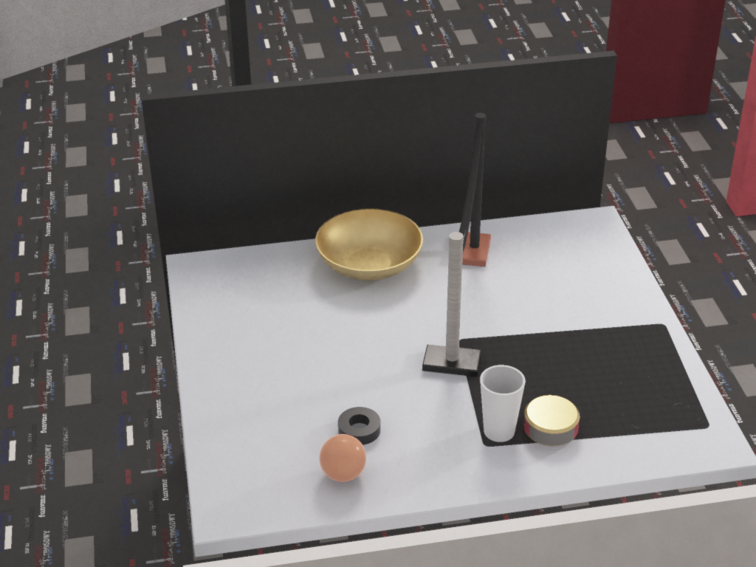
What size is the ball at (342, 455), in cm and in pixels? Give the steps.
Physical span: about 6.9 cm
Endpoints: (342, 434), (342, 481)
Apparent span = 481 - 434 = 47 px
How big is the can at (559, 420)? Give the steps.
Physical span: about 8.4 cm
Endpoints: (523, 420), (579, 420)
Apparent span = 579 - 523 = 56 px
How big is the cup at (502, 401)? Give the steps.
Physical span: about 11.8 cm
Endpoints: (502, 365), (502, 441)
Apparent span = 441 - 365 = 76 px
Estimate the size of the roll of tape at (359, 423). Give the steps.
Physical span: about 7.0 cm
Endpoints: (340, 414), (379, 433)
Apparent span = sqrt((379 - 340)^2 + (433 - 414)^2) = 43 px
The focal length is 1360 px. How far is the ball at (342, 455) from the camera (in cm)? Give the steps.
Depth = focal length * physical span / apparent span = 1360 * 6.9 / 47 = 199.7 cm
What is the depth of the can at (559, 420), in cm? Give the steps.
Depth = focal length * physical span / apparent span = 1360 * 8.4 / 56 = 204.0 cm
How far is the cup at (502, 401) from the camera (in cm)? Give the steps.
Depth = focal length * physical span / apparent span = 1360 * 11.8 / 76 = 211.2 cm
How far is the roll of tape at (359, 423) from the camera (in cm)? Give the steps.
Depth = focal length * physical span / apparent span = 1360 * 7.0 / 43 = 221.4 cm
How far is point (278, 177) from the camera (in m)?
2.54
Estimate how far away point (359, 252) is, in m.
2.48
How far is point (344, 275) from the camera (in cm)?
238.3
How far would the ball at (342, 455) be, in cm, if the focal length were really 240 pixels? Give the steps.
Depth = focal length * physical span / apparent span = 240 * 6.9 / 47 = 35.2 cm
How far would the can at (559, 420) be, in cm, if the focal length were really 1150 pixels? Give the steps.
Depth = focal length * physical span / apparent span = 1150 * 8.4 / 56 = 172.5 cm
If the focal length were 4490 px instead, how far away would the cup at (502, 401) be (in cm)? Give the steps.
Depth = focal length * physical span / apparent span = 4490 * 11.8 / 76 = 697.1 cm
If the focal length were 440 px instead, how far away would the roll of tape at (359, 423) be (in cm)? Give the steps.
Depth = focal length * physical span / apparent span = 440 * 7.0 / 43 = 71.6 cm
